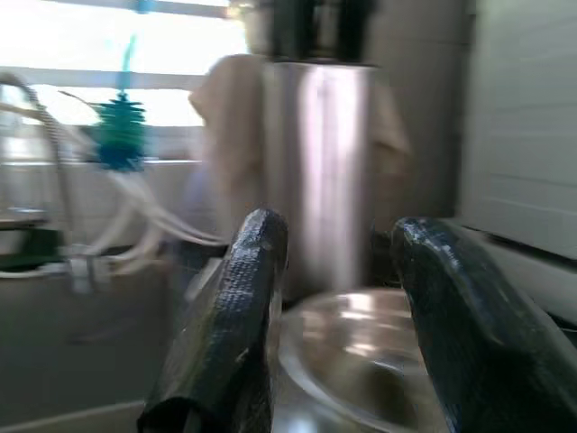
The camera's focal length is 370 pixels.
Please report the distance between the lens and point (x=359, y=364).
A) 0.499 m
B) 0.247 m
B
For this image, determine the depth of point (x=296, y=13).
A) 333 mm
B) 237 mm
A
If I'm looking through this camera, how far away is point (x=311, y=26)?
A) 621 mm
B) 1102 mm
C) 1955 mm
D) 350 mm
D
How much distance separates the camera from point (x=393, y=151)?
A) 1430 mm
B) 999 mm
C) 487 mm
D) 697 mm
C
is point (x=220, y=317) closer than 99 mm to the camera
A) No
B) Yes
B
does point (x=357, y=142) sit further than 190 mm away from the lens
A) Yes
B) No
A
